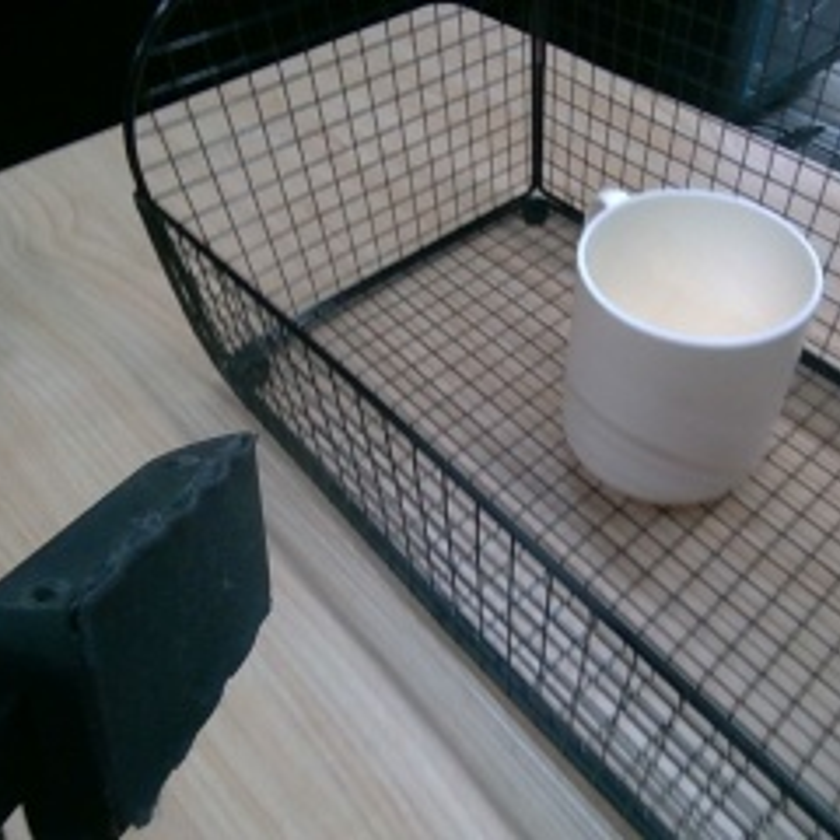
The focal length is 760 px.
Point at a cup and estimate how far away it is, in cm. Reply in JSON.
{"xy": [691, 341], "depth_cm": 22.6}
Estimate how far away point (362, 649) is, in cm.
26.8
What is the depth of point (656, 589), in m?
0.28
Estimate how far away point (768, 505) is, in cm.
30.2
